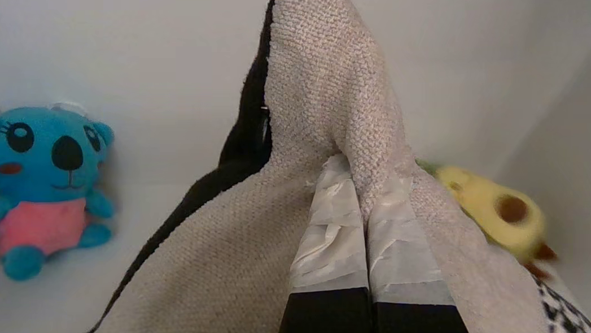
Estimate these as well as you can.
From the viewpoint of this photo, the yellow plush toy at pixel (495, 211) is 652 millimeters away.
The depth of pixel (397, 44) is 575 millimeters.
Measured from the camera, pixel (469, 53) is 596 millimeters away.
